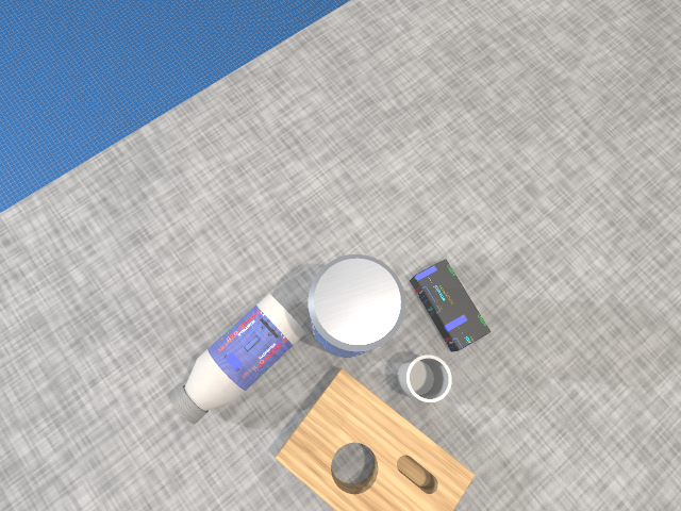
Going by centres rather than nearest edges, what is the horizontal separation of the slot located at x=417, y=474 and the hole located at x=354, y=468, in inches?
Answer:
2.0
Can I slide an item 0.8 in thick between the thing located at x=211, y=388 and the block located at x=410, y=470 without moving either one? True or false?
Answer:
true
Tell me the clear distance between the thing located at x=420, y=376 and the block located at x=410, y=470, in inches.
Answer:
0.7
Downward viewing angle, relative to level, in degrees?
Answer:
75
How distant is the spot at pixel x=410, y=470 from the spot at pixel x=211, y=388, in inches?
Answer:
7.1
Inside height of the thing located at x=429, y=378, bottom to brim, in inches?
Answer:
1.7
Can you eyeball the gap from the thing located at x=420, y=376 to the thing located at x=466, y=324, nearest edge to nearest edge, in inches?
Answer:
0.9
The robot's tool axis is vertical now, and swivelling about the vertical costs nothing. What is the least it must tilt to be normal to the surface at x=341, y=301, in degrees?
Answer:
0
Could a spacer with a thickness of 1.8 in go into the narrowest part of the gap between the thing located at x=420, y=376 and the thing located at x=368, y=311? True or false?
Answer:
false
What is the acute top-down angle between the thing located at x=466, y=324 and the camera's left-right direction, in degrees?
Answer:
62
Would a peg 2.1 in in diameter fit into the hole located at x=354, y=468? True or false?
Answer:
false
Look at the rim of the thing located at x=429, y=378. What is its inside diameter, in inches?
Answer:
1.2
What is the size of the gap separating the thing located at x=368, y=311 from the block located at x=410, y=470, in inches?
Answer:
0.4
